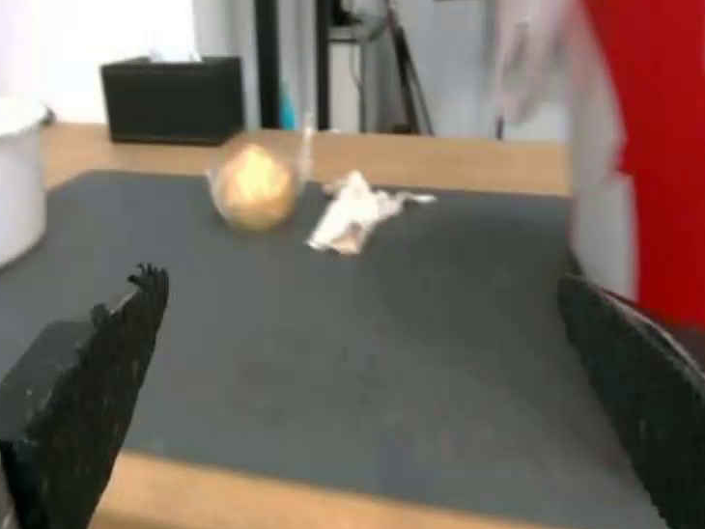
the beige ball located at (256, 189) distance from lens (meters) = 0.47
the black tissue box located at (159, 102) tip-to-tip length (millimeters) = 224
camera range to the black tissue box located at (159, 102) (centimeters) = 76
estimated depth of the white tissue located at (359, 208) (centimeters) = 48
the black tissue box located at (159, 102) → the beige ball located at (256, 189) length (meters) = 0.39
